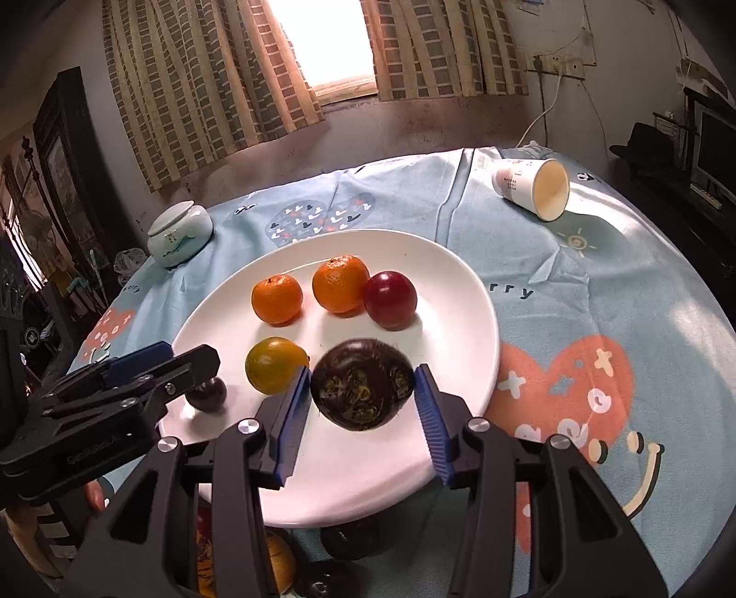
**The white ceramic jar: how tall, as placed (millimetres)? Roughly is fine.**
77

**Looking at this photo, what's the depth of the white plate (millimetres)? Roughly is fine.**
134

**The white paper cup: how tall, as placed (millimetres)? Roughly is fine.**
57

